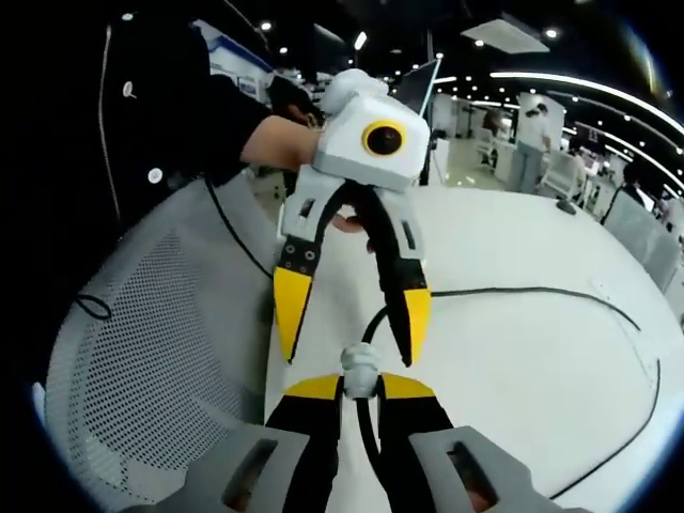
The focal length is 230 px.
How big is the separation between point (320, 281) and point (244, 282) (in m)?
0.101

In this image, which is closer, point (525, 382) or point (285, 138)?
point (525, 382)

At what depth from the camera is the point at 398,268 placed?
5.75 inches

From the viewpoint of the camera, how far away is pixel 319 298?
0.276 meters

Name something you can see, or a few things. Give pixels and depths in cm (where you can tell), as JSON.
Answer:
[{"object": "gland", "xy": [361, 369], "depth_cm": 10.9}, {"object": "mesh chair", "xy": [139, 320]}]

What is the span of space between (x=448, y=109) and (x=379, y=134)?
19.228 ft

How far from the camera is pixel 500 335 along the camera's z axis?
0.215 m

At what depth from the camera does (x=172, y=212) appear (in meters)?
0.178

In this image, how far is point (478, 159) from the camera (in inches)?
153.67

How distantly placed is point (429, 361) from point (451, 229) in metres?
0.291

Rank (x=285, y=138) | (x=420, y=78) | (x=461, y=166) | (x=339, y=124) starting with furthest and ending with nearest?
(x=461, y=166)
(x=420, y=78)
(x=285, y=138)
(x=339, y=124)

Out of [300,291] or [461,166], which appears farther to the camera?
[461,166]

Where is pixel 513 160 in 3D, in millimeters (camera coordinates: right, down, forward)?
(2524, -1603, 2555)

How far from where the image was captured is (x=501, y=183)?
10.534 ft

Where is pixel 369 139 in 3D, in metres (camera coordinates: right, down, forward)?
(0.012, -0.080, 0.130)

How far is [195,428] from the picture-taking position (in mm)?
113

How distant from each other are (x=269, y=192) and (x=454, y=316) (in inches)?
111.19

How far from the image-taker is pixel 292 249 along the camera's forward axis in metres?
0.134
